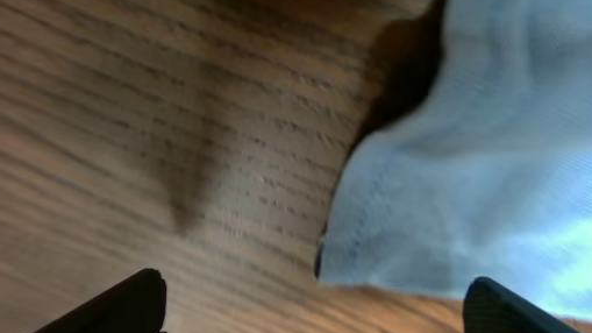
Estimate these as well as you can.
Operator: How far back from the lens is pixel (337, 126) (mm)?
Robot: 90
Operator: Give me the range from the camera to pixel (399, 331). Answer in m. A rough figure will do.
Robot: 0.13
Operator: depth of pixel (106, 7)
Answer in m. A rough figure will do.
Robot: 0.08
